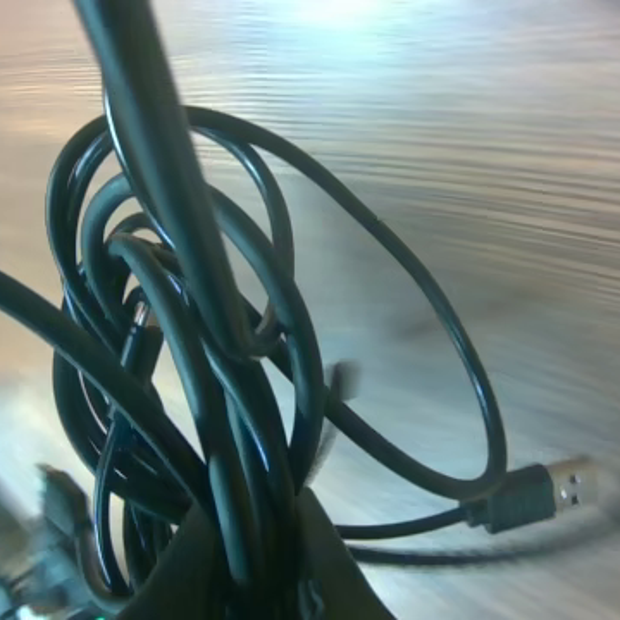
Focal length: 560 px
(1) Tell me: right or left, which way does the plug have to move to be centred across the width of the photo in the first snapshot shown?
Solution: left
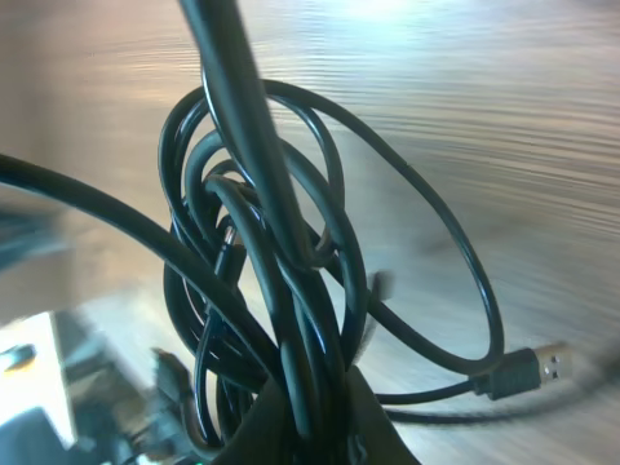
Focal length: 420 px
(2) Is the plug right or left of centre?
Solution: right
